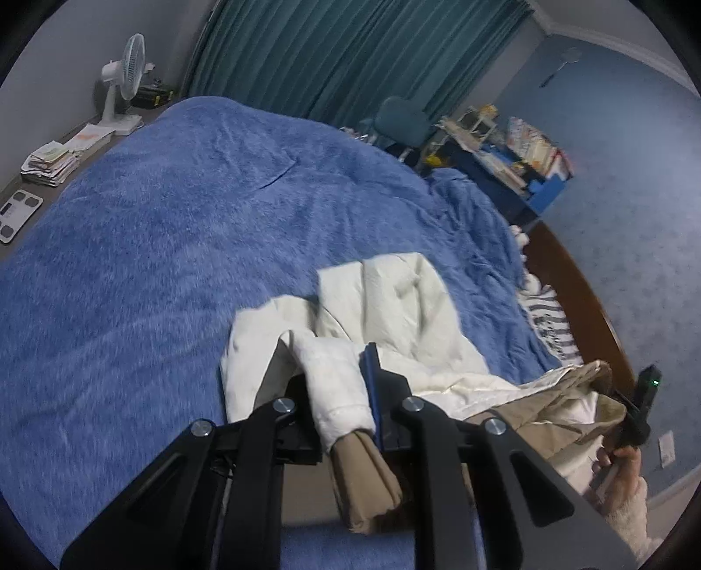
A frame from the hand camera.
The segment joining point (419, 296) and the cluttered desk at (504, 149) has a length of 1.790 metres.
Of the cream padded jacket at (394, 298) and point (176, 123), the one in front from the camera's view is the cream padded jacket at (394, 298).
The segment joining the chair at (401, 119) and the blue blanket at (175, 246) has a length of 1.374 metres.
The direct distance between the cream padded jacket at (394, 298) and point (426, 163) works out to 2.330 metres.
The chair at (401, 119) lies at roughly 1.270 metres from the camera.
The blue blanket at (175, 246) sits 0.367 metres from the camera.
